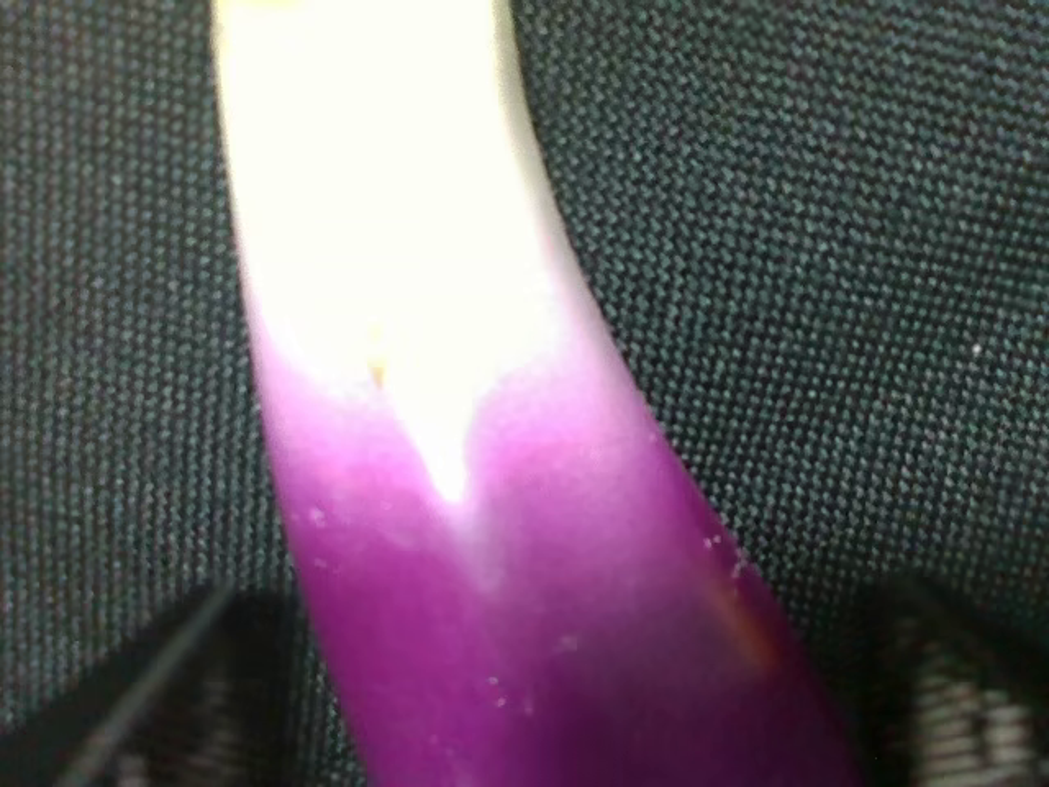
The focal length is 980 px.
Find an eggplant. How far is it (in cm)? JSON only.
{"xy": [494, 541], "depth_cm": 8.9}
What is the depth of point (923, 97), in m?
0.118
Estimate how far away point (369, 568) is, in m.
0.091
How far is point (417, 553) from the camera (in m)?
0.090
